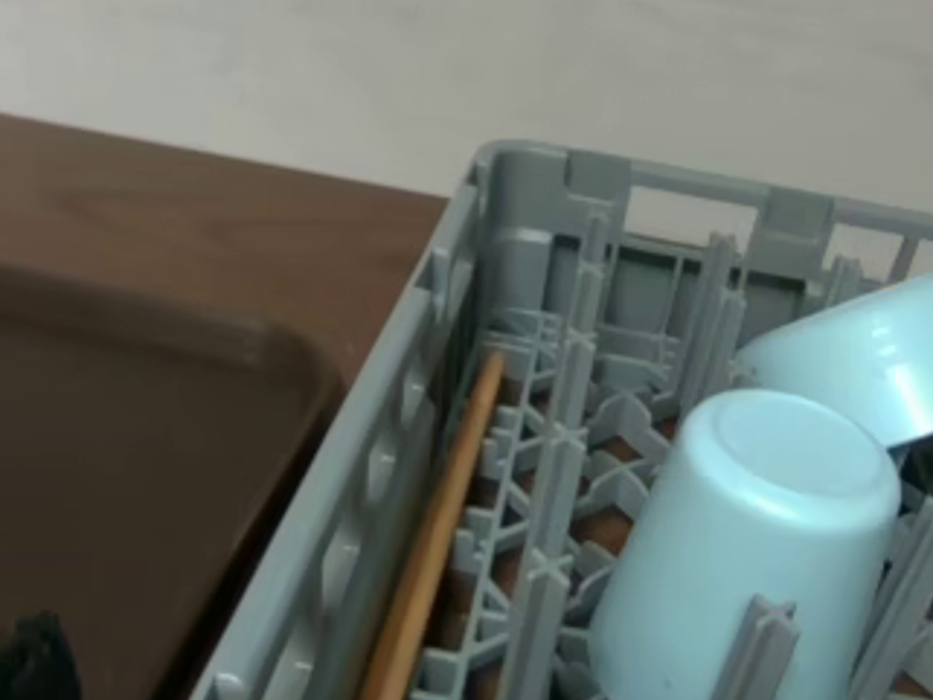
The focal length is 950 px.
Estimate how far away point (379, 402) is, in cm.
25.1
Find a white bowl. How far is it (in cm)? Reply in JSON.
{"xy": [919, 358], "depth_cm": 29.9}
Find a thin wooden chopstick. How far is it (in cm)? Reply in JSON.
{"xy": [396, 649], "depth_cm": 27.6}
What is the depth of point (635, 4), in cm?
54.6
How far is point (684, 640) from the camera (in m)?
0.241
